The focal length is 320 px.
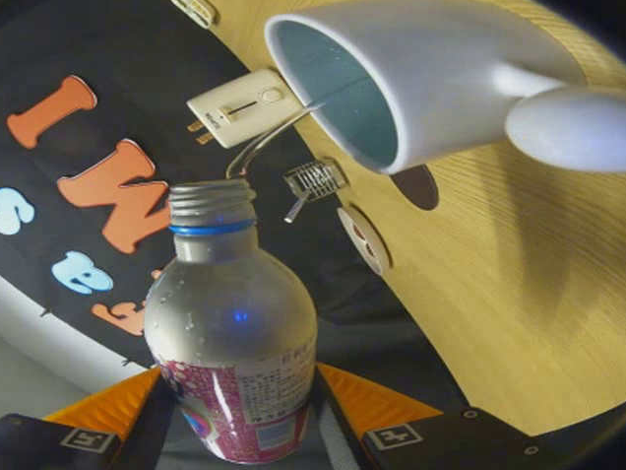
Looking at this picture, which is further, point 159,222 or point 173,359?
point 159,222

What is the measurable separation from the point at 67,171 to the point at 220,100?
0.556m

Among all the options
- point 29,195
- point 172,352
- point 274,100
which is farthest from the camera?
point 29,195

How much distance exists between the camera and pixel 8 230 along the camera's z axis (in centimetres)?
67.7

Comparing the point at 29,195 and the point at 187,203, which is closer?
the point at 187,203

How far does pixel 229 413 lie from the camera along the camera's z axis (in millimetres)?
96

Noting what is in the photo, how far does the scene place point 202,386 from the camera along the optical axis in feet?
0.297

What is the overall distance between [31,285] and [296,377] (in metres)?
1.252

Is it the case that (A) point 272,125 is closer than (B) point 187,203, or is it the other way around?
(B) point 187,203

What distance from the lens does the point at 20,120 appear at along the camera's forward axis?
504 mm

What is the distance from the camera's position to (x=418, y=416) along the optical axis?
0.295 ft

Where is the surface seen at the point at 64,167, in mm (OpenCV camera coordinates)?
(-627, -219, 640)

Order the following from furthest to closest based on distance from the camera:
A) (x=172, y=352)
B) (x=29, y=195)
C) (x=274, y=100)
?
(x=29, y=195)
(x=274, y=100)
(x=172, y=352)

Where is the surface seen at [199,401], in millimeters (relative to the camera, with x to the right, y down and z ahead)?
(-37, 68, 94)

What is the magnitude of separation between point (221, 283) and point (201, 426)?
7.5 centimetres

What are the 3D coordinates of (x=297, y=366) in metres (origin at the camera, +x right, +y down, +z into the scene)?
(-0.003, 0.051, 0.102)

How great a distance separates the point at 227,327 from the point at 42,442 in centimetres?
6.9

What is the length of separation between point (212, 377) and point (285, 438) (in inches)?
2.40

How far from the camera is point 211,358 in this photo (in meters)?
0.086

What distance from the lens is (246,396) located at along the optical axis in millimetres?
94

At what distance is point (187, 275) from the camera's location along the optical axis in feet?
0.302

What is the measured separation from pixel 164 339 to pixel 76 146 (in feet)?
2.643

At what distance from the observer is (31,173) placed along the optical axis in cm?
60.9
